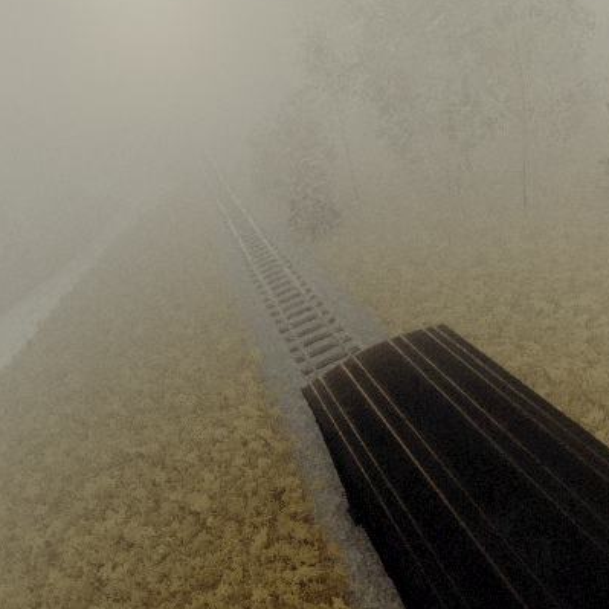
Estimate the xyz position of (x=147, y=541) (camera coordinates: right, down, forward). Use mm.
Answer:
(-5054, 7592, 14659)

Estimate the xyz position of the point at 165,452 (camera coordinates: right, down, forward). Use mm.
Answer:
(-5466, 5836, 18399)

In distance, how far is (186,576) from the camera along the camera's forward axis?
1333 centimetres

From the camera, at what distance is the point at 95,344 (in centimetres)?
2910

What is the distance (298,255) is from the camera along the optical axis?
31.0m

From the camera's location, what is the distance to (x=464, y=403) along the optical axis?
8276 millimetres

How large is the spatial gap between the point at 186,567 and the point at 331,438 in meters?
7.75

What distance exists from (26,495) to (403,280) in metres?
18.9

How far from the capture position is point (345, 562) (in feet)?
38.9

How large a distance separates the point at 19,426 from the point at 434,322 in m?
20.5

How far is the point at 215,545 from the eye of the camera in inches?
548

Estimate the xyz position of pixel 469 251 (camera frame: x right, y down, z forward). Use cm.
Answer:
(788, -242, 2426)

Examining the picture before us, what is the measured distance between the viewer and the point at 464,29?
87.1 feet

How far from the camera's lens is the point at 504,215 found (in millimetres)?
26956

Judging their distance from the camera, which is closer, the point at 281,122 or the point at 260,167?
the point at 281,122

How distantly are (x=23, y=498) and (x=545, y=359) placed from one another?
2049 centimetres

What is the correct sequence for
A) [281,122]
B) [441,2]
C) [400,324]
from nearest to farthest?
[400,324]
[441,2]
[281,122]

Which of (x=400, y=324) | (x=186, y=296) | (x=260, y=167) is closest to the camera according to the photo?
(x=400, y=324)

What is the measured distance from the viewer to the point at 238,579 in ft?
41.2

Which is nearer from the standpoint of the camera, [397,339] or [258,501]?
[397,339]

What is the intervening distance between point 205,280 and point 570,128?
23702mm

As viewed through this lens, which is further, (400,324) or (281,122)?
(281,122)

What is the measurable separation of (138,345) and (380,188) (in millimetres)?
20374
